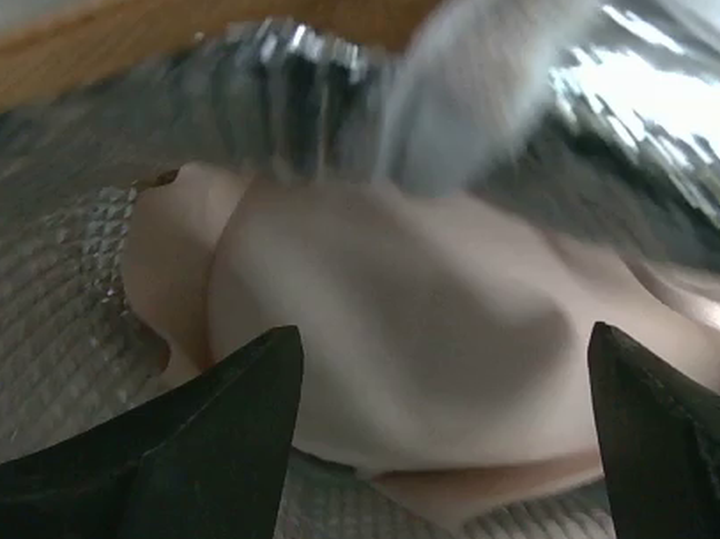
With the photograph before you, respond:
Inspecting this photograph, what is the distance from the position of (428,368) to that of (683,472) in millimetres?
104

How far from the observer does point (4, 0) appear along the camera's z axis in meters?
0.201

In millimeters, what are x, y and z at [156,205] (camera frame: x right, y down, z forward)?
(-52, -17, 185)

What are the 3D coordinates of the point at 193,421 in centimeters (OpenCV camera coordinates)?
(-2.2, 2.0, 9.5)

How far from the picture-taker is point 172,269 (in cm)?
19.0

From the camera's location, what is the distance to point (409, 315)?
18.5cm

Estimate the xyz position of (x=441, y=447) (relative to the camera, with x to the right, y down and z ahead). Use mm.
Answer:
(23, 49, 189)

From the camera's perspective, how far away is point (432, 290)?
0.598 feet

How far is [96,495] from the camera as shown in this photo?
0.068 meters

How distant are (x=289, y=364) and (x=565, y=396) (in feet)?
0.269

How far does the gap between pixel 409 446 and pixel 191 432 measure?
0.351ft

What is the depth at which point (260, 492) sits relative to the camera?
4.75 inches

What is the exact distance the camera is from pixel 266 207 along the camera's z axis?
0.186 meters

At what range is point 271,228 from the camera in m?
0.186

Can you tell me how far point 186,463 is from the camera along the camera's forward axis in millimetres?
89

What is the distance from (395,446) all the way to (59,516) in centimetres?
13.6
